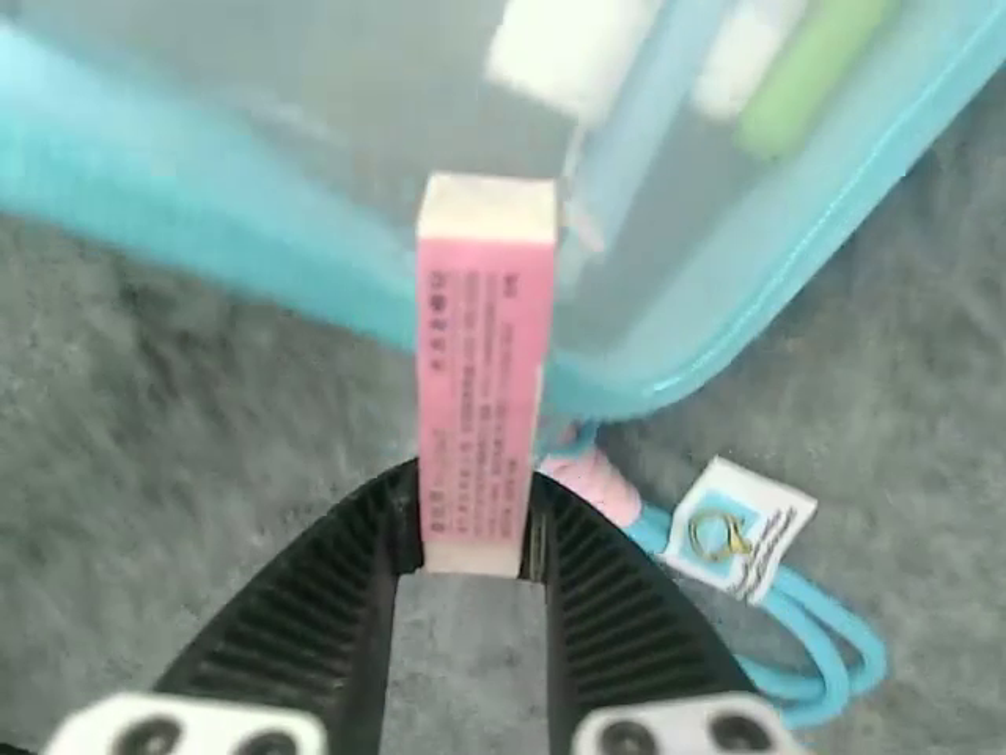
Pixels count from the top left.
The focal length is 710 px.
To wedge a folded napkin into the gap between the pink eraser and the small white tag seen at (726, 526), which side of the pink eraser should it go against, from the camera's view: right or left?
Answer: right
Suppose the small white tag seen at (726, 526) is to be moved into the pink eraser's column of the photo. Is the needed shift toward the right?
Answer: no
Is it true that the pink eraser is closer to the camera than the small white tag seen at (726, 526)?
Answer: yes
If the pink eraser gets picked up only if it is not farther from the camera than the small white tag seen at (726, 526), does the pink eraser get picked up?
Answer: yes
